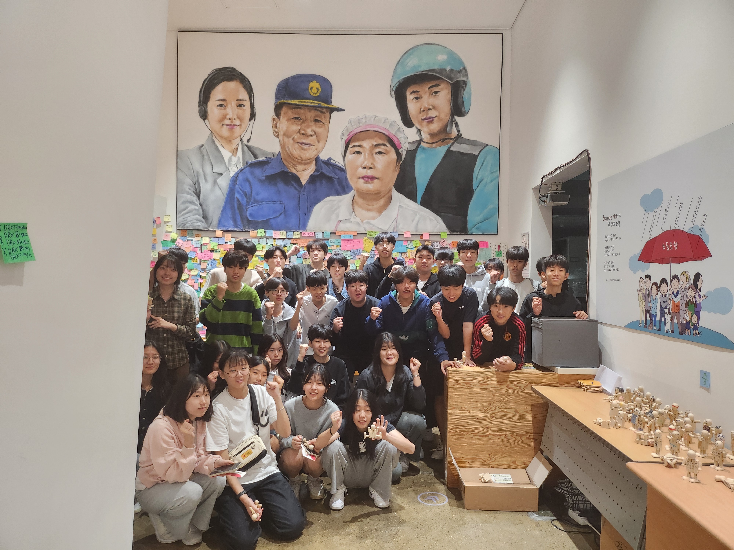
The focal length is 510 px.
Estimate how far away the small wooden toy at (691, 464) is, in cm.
190.0
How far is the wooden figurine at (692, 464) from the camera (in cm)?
190.0
